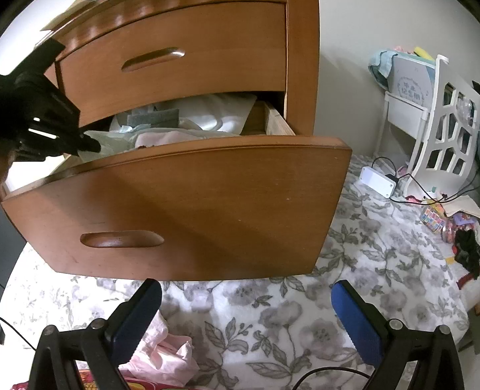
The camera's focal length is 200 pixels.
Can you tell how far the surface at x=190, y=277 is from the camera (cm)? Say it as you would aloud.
twenty centimetres
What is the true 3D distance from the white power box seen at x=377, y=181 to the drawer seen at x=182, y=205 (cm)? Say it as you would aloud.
fifty-seven centimetres
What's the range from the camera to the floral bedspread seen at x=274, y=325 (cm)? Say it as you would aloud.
twenty-six centimetres
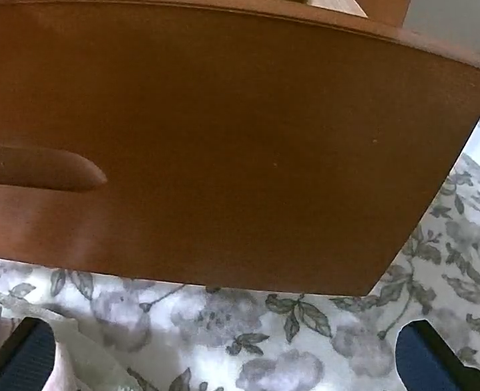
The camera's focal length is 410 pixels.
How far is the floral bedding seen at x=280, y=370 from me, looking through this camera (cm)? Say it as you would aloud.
thirty centimetres
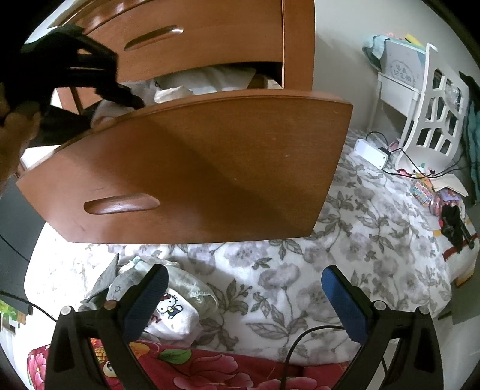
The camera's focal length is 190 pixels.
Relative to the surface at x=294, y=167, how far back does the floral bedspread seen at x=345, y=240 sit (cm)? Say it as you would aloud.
nineteen centimetres
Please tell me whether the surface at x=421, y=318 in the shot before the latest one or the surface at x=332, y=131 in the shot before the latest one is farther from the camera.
the surface at x=421, y=318 in the shot before the latest one
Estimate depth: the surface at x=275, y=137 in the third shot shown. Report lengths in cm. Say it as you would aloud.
ten centimetres
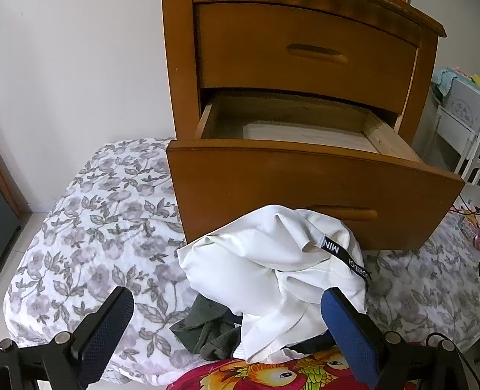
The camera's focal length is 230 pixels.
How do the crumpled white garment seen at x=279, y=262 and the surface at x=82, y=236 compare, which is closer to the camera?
the crumpled white garment seen at x=279, y=262
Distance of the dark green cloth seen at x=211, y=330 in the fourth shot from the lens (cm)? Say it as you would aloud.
twenty-eight centimetres
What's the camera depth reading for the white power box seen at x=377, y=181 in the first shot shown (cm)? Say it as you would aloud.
forty-nine centimetres
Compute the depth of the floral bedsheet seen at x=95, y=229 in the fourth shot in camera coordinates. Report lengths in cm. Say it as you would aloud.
forty-five centimetres
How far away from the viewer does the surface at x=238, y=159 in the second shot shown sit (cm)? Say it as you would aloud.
fifteen centimetres
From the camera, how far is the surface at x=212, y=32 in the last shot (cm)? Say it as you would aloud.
twenty-eight centimetres
